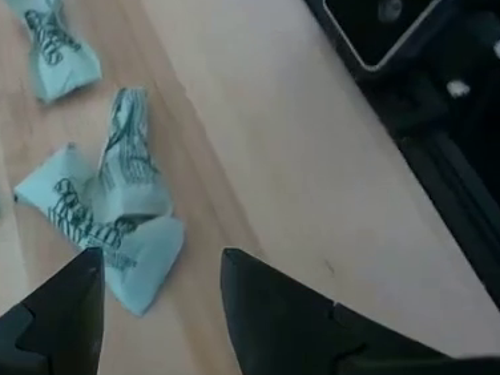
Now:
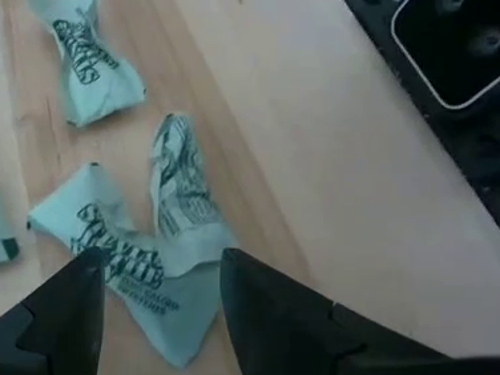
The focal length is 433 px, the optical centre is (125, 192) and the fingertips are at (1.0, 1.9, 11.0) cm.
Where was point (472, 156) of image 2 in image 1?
[393, 112]
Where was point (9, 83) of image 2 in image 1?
out of view
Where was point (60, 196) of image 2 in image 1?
[42, 174]
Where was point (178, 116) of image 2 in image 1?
[130, 90]
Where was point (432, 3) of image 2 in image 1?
out of view
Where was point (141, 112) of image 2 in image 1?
[100, 86]
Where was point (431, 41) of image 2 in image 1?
[351, 9]
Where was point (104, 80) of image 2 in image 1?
[67, 61]
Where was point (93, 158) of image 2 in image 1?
[59, 129]
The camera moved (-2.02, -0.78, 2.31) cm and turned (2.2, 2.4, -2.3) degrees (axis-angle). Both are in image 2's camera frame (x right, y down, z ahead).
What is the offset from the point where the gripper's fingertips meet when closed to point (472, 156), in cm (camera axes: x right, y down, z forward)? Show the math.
Match in image 1: (393, 112)
Lens distortion: small
With the camera's turn undone = (393, 112) rotated by (-2.2, -2.4, 2.3) degrees = (370, 141)
Parallax in x = 370 − 472 = -102 px
Pixels from centre = 370 − 125 = 245 px
Depth = (focal length × move right − pixels from centre × move ahead) / parallax = (433 × (-2.02) − 245 × 2.31) / (-102) = (-874.66 − 565.95) / (-102) = -1440.61 / (-102) = 14.1 cm
Right of the camera ≈ 11.5 cm
Down from the camera ≈ -1.2 cm
Offset = (right, down, depth) − fingertips = (11.5, -1.2, 14.1) − (1.0, 1.9, 11.0) = (10.5, -3.1, 3.1) cm
Between the fingers? no
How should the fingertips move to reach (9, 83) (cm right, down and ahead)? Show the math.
Match in image 1: out of view, so can't triangulate
Depth by eye ≈ 15.2 cm
Right of the camera = (x − centre x) × depth / focal length = (9 − 125) × 15.2 / 433 = -4.1 cm
Down from the camera = (y − centre y) × depth / focal length = (83 − 192) × 15.2 / 433 = -3.8 cm
Offset = (right, down, depth) − fingertips = (-4.1, -3.8, 15.2) − (1.0, 1.9, 11.0) = (-5.1, -5.7, 4.2) cm
Between the fingers? no
